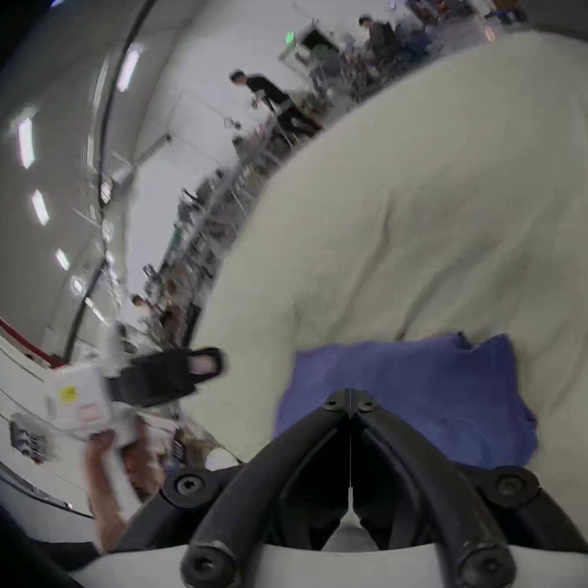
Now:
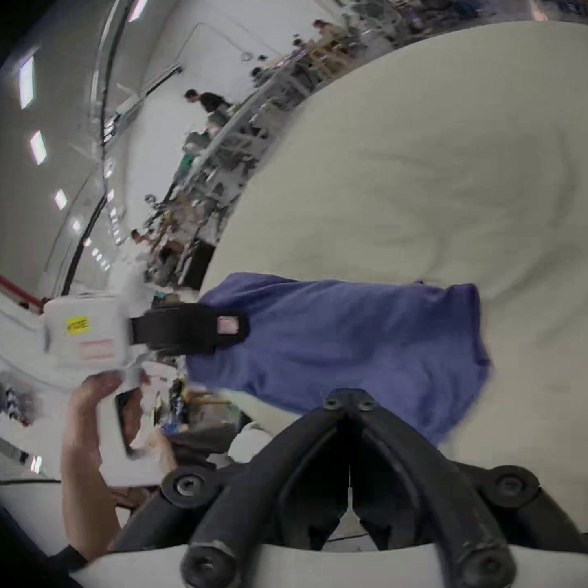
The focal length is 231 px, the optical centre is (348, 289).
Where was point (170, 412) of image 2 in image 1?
[172, 457]
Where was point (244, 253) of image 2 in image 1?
[217, 324]
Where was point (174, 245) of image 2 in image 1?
[174, 309]
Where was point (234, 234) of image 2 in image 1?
[212, 307]
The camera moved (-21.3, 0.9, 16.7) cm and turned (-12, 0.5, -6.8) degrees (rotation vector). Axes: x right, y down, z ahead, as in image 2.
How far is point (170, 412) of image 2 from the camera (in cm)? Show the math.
Match in image 1: (172, 457)
Lens distortion: too large to triangulate
Estimated depth: about 99.9 cm
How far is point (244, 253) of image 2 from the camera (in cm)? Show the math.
Match in image 1: (217, 324)
Lens distortion: too large to triangulate
Estimated depth: about 62.7 cm
